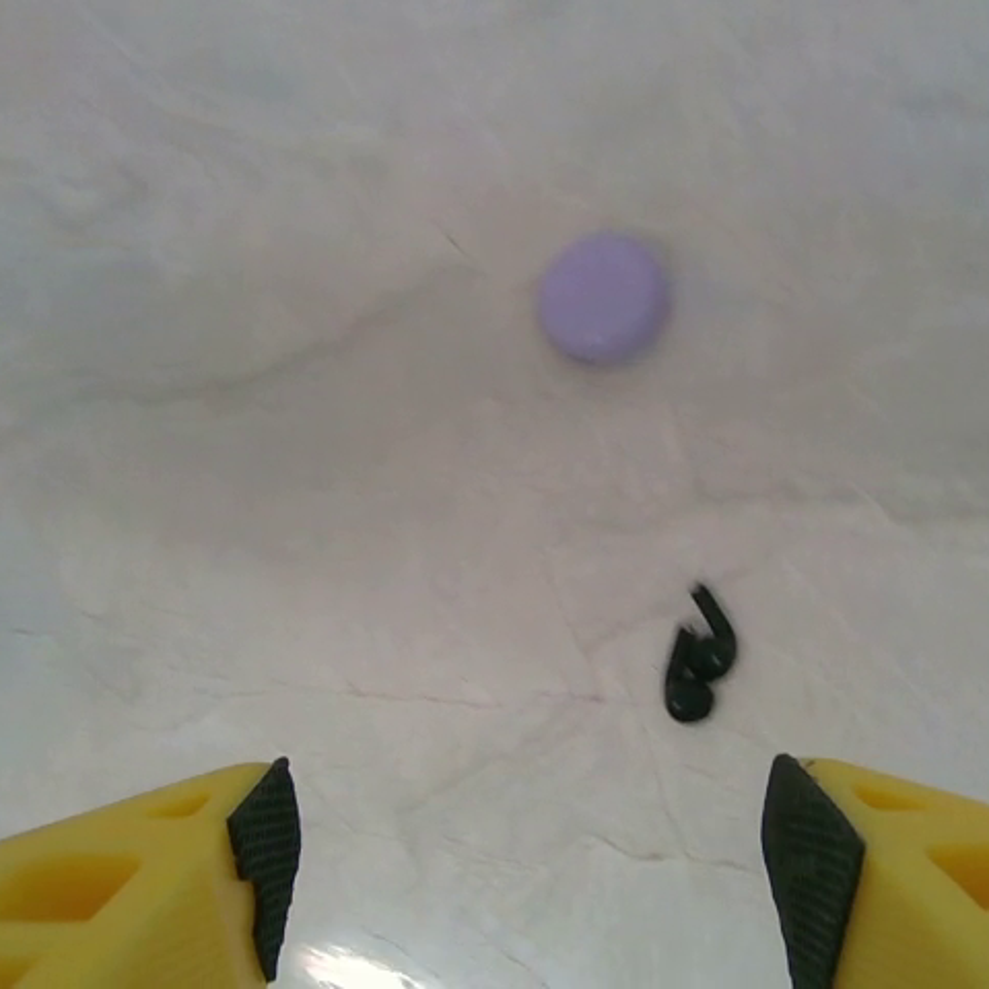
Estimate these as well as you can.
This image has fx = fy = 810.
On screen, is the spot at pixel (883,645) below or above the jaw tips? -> above
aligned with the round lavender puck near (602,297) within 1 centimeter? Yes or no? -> no
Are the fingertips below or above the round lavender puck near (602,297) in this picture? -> below
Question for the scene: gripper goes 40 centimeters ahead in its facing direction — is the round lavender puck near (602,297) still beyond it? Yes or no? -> no
